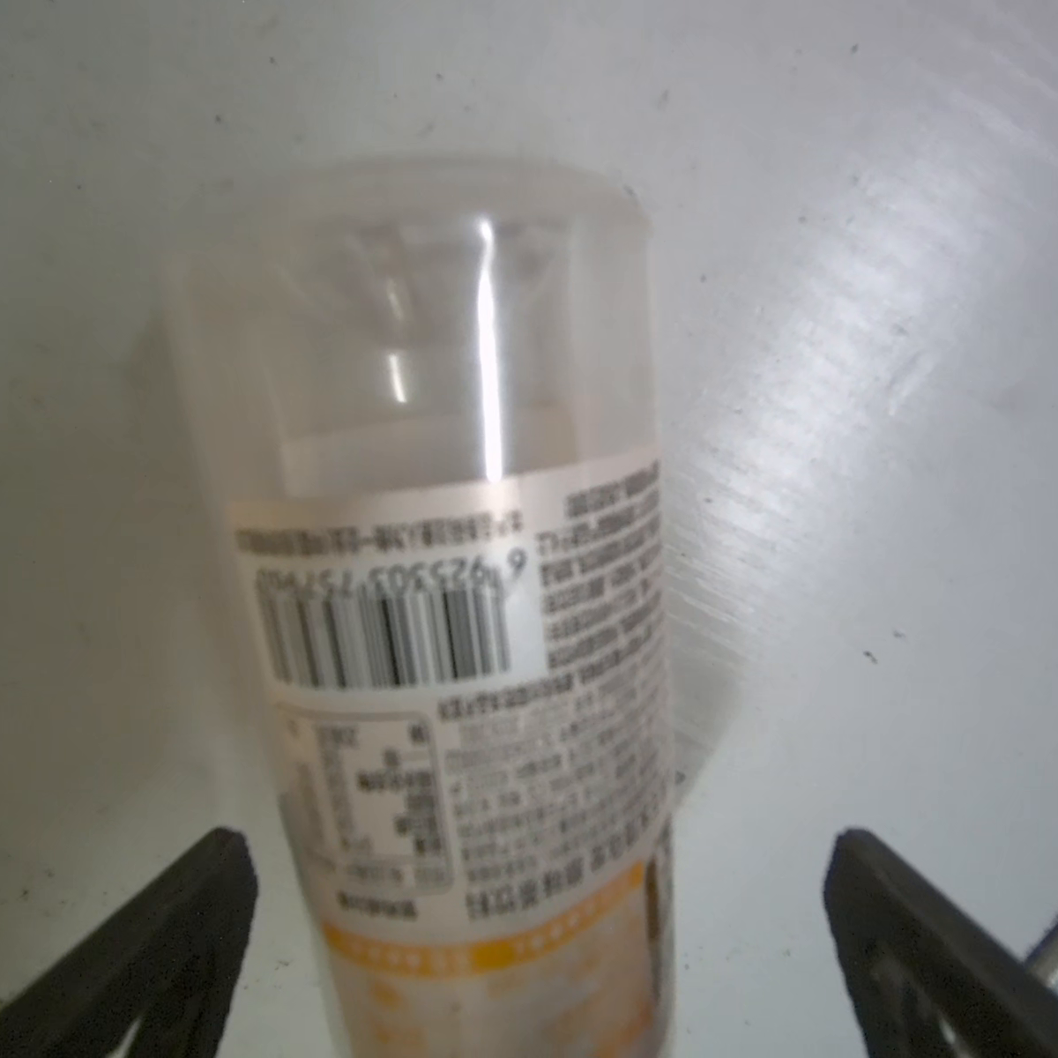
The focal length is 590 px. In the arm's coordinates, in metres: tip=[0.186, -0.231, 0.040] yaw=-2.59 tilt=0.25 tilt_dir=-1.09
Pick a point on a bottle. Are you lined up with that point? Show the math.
Bottle: at (412, 324)
Where the gripper would land: (542, 860)
Gap right in the picture: about -0.023 m
Gap up in the picture: about 0.080 m
Picture right, in the arm's axes = (cos(yaw), sin(yaw)) = (cos(-2.59), sin(-2.59)) = (-0.852, -0.524)
Picture up, in the arm's axes = (-sin(yaw), cos(yaw)) = (0.524, -0.852)
Move = gap right * picture right + gap up * picture up = -0.023 * (-0.852, -0.524) + 0.080 * (0.524, -0.852) = (0.062, -0.056) m
Target = tip + move = (0.186, -0.231) + (0.062, -0.056) = (0.248, -0.287) m
Length of the move = sqrt(0.062^2 + (-0.056)^2) = 0.084 m
Lined up (within 0.02 m)? 0.084 >= 0.02, so no
